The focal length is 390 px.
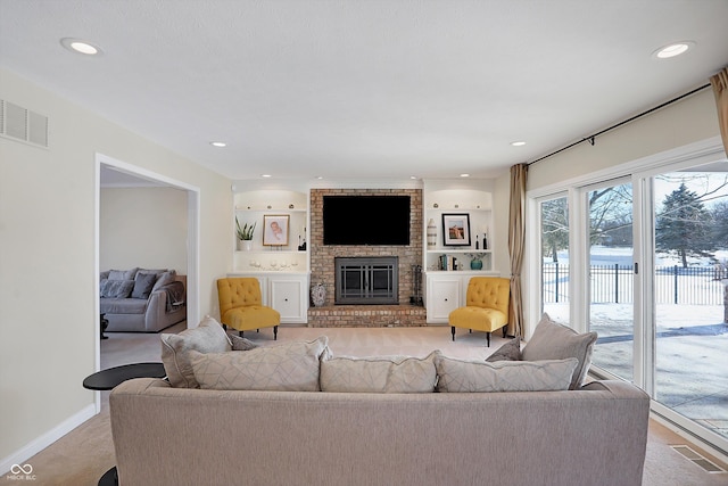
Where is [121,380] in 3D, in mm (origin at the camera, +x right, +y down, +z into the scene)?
(-1469, 833, 2367)

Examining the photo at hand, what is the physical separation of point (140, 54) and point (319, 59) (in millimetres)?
995

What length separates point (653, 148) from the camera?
3090mm

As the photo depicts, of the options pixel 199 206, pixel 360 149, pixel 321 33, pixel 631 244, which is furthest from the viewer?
pixel 199 206

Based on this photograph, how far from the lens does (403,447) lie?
164 centimetres

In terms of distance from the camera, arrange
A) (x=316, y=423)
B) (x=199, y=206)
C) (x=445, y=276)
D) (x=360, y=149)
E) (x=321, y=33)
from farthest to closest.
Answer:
(x=445, y=276), (x=199, y=206), (x=360, y=149), (x=321, y=33), (x=316, y=423)

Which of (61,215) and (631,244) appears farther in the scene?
(631,244)

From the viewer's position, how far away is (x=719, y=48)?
215 cm

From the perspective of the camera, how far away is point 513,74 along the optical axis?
2471mm

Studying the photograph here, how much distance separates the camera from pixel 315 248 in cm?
687

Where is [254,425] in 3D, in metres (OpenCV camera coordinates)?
(-0.46, 0.77, 1.65)

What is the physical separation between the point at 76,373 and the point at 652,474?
399 cm

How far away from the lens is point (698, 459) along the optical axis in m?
2.47

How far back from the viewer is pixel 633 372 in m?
3.45

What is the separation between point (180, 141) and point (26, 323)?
2.22 meters

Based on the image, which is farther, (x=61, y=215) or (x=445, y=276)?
(x=445, y=276)

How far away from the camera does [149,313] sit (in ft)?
19.4

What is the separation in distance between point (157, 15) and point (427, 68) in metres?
1.46

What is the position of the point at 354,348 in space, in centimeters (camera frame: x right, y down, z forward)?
(-13, 139, 514)

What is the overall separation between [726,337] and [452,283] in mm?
3895

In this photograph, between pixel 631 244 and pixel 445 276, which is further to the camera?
pixel 445 276

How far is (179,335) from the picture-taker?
2.05m

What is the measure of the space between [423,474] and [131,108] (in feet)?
10.6
